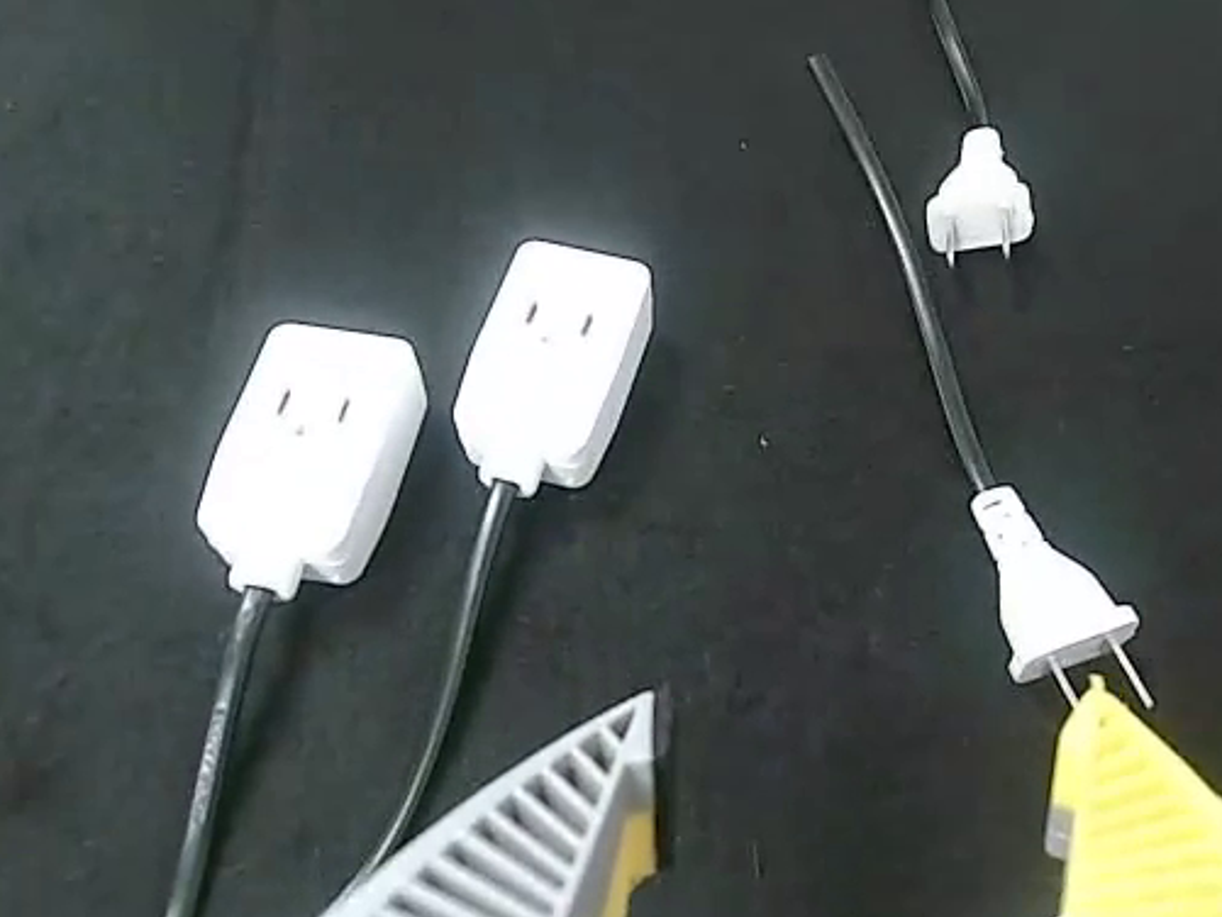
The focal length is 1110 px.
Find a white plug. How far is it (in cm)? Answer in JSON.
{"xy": [313, 457], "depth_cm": 21.0}
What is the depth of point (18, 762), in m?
0.197
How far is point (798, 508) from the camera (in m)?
0.231
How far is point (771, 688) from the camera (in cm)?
21.2
